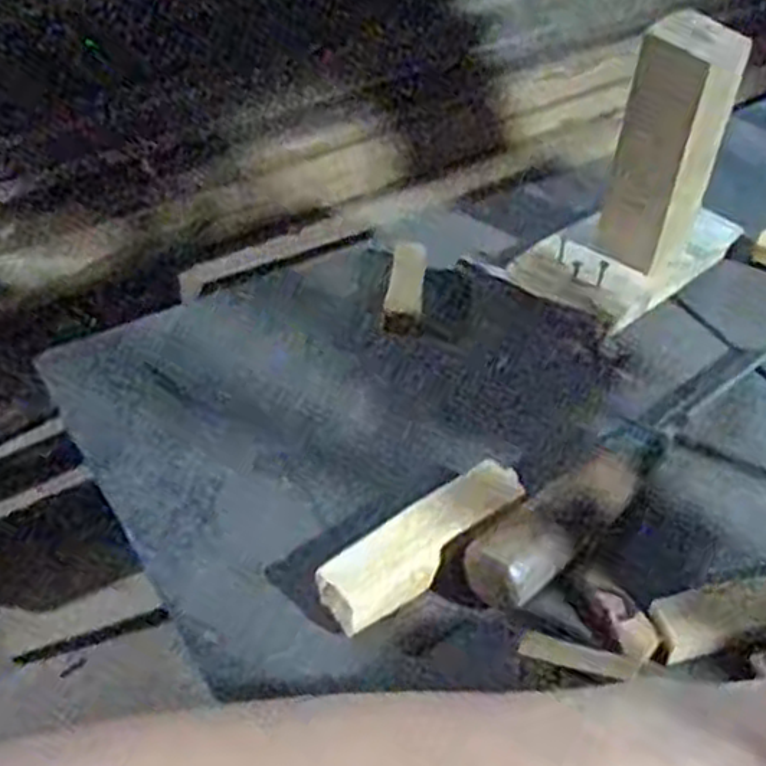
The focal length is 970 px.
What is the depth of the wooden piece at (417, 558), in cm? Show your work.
Edge pixels: (325, 610), (520, 481)
Actual size ≈ 10.1 cm
Apparent size = sqrt((520 - 325)^2 + (610 - 481)^2) = 234 px
Distance from the camera = focal length * actual size / apparent size = 970 * 10.1 / 234 = 41.9 cm
